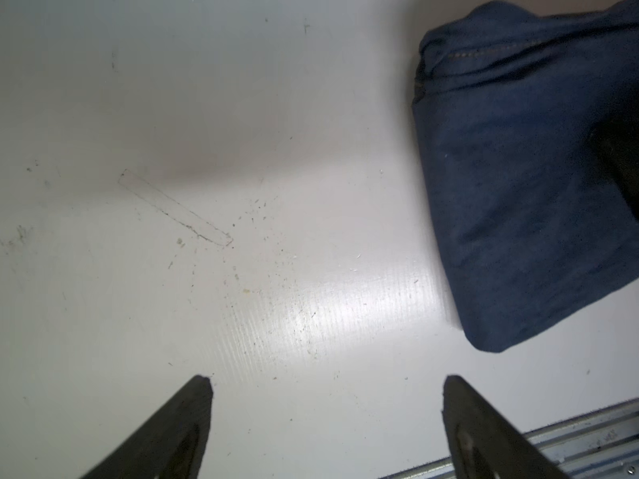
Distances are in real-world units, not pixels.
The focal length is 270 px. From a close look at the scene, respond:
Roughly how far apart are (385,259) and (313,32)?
0.568 ft

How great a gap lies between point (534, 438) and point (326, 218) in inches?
12.62

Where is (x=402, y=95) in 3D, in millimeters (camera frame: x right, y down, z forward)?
(65, -105, 207)

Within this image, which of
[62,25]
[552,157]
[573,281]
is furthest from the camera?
[573,281]

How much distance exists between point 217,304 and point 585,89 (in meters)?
0.321

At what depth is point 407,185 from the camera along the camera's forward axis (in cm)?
22.0

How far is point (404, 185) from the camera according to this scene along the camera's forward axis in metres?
0.220

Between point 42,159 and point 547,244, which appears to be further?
point 547,244

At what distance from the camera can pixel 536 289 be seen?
9.27 inches

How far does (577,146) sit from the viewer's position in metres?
0.207

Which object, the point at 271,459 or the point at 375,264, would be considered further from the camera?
the point at 271,459

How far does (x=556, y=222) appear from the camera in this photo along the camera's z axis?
0.221 m

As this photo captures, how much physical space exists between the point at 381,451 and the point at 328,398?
8.2 centimetres

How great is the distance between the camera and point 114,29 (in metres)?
0.185

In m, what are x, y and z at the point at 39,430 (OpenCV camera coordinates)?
(-0.232, 0.149, 0.231)

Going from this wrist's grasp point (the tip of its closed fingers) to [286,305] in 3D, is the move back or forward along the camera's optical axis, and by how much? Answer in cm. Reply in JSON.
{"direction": "forward", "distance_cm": 13.7}

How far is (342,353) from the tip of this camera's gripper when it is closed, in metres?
0.158

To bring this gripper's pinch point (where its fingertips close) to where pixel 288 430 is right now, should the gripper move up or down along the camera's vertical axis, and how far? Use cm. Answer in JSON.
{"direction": "down", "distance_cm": 11.7}

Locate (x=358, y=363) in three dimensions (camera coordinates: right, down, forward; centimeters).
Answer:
(3.7, 10.8, 24.8)

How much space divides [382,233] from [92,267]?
229mm

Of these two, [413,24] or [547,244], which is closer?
[413,24]

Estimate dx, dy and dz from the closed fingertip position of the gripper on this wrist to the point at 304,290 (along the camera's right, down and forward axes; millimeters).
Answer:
(-15, -9, 136)

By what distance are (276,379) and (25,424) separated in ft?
0.671

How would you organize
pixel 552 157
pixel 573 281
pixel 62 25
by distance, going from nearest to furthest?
pixel 62 25 < pixel 552 157 < pixel 573 281

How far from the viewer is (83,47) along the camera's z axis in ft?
0.608

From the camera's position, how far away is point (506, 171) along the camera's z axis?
20.6 cm

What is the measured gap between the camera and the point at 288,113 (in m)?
0.204
